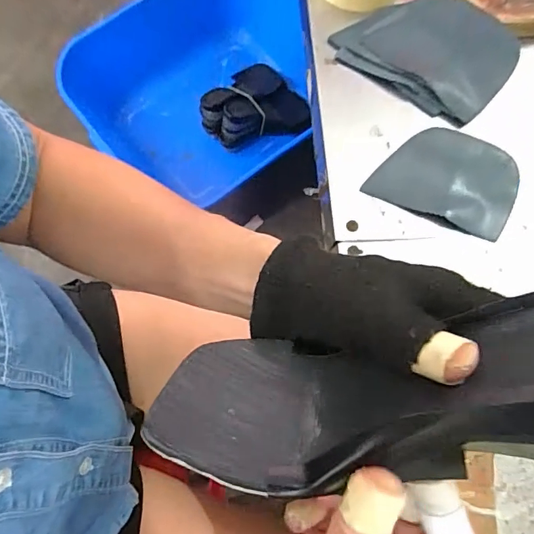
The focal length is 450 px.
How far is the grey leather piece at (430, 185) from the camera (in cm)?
38.0
